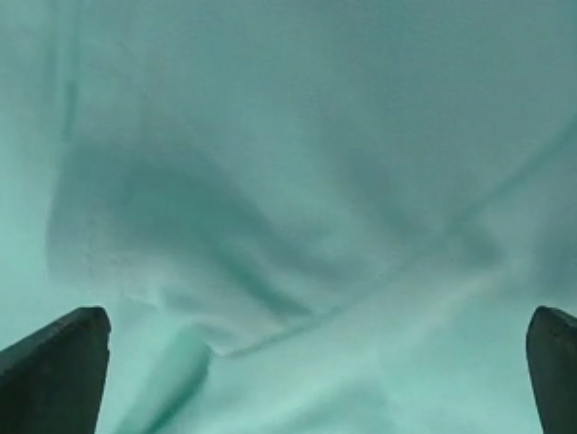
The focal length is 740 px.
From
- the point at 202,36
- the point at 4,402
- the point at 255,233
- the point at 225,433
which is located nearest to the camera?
the point at 4,402

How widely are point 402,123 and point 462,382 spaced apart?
72 millimetres

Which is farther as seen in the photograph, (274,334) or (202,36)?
(274,334)

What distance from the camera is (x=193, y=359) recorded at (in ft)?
0.665

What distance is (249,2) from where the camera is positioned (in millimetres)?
153

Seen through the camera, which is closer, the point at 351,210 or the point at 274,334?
the point at 351,210

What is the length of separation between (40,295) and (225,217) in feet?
0.196

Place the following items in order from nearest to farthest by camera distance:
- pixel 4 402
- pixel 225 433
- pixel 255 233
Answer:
pixel 4 402 < pixel 255 233 < pixel 225 433

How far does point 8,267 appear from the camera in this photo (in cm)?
19.8

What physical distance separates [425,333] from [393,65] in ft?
0.226

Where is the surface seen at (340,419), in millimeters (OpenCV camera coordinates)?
(14, 56, 202)

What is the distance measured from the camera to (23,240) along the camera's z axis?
19.3 cm

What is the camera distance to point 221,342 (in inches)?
7.80

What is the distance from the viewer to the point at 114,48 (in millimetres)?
163

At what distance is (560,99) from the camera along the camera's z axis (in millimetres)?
152

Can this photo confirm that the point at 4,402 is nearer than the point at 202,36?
Yes

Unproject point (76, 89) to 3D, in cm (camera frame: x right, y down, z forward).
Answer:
(-4.8, -2.9, 17.0)

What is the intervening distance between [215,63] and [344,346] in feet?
0.259

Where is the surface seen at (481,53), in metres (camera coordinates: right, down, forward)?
(0.040, -0.033, 0.150)

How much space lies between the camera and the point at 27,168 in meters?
0.183

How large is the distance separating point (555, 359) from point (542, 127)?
5.1cm

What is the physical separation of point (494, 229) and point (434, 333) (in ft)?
0.106

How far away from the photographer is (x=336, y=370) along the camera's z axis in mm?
195
